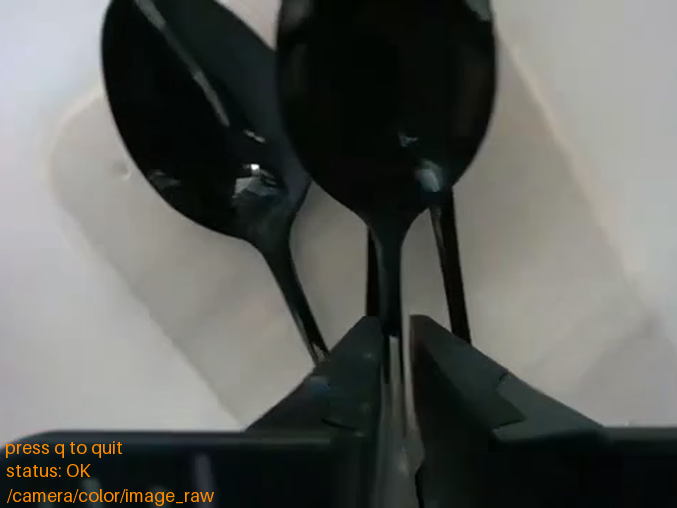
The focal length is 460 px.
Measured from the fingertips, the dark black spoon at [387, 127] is 5.0 cm away.
